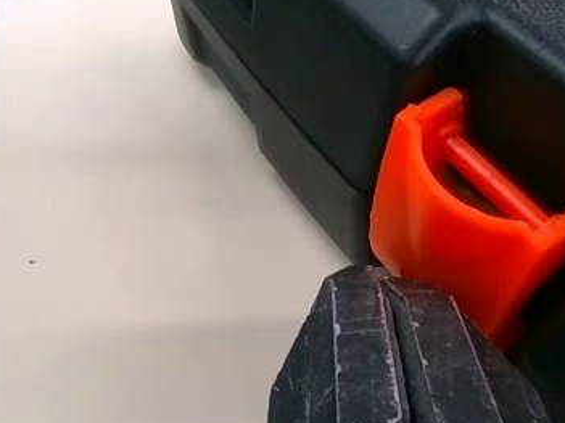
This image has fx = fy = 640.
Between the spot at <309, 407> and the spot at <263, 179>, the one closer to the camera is the spot at <309, 407>.
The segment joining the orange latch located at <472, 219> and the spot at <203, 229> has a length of 6.6 cm.
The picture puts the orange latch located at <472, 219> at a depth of 7.9 cm.
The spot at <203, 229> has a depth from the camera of 13.2 cm.
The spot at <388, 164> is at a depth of 9.2 cm.
